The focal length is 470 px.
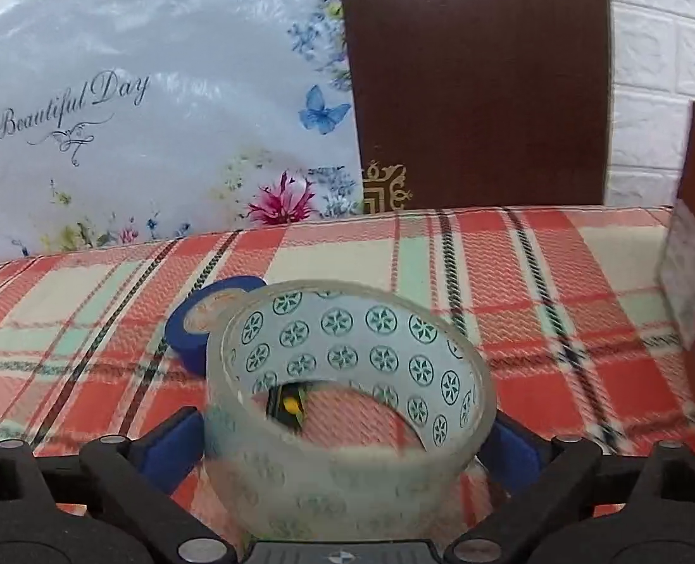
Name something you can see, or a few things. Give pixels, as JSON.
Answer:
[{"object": "big clear tape roll", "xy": [349, 406]}, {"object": "blue tape roll", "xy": [206, 314]}]

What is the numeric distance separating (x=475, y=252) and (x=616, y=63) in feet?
0.684

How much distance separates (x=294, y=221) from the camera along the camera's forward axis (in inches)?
14.08

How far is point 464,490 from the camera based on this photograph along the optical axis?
139 millimetres

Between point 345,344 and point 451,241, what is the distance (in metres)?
0.156

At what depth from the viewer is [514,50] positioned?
0.290 m

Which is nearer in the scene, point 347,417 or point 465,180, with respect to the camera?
point 347,417

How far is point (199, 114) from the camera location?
31.8cm

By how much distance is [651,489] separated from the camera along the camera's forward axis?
0.065 m

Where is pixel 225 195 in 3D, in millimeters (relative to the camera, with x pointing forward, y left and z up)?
(348, 93, 67)

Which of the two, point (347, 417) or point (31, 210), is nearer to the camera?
point (347, 417)

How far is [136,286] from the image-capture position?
278 mm

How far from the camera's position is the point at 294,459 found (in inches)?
3.50

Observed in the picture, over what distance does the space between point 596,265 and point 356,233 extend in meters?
0.152

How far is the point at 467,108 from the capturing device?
31.2cm

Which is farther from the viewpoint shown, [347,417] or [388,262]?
[388,262]

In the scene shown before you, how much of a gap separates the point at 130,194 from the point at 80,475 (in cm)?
31.7

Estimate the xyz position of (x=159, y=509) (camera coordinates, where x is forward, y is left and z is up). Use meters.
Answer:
(0.064, 0.030, -0.036)
